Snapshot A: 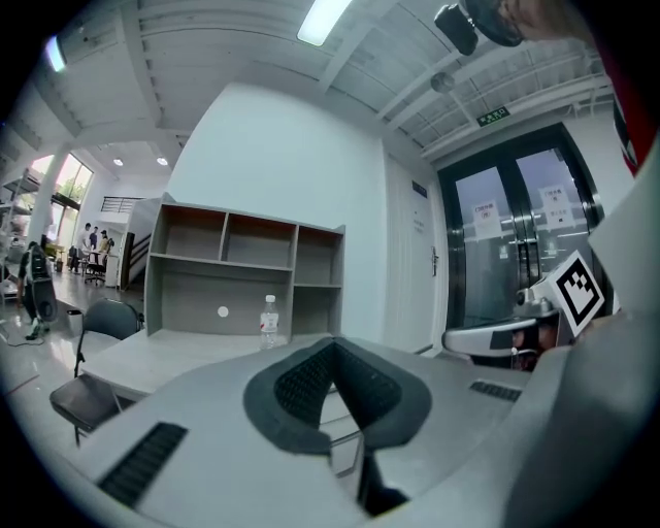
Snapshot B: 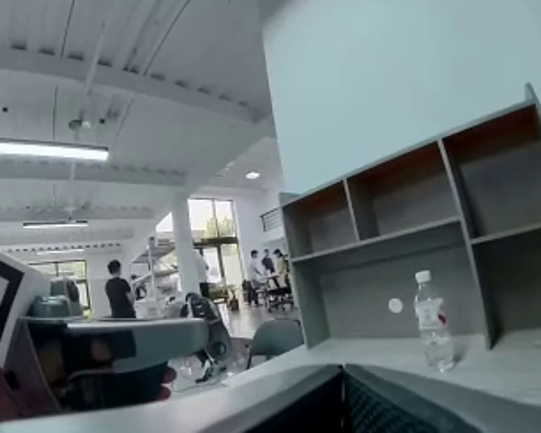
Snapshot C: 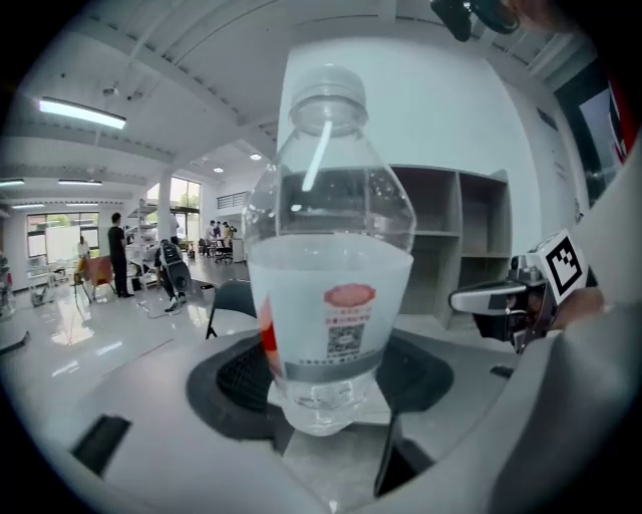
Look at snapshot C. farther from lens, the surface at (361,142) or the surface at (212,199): the surface at (212,199)
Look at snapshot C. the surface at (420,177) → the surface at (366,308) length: 58.2 centimetres
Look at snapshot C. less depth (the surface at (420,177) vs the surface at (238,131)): the surface at (420,177)
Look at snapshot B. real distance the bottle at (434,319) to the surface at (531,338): 29.1 centimetres
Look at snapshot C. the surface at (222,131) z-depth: 165.5 centimetres
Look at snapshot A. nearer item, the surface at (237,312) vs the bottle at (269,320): the bottle at (269,320)
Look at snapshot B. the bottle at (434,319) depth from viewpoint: 45.0 centimetres
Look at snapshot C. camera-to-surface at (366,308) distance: 4.6 centimetres
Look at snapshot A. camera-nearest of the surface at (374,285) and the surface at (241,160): the surface at (241,160)
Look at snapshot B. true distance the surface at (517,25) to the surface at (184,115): 295.5 centimetres
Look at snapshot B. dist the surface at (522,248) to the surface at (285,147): 97.6 centimetres
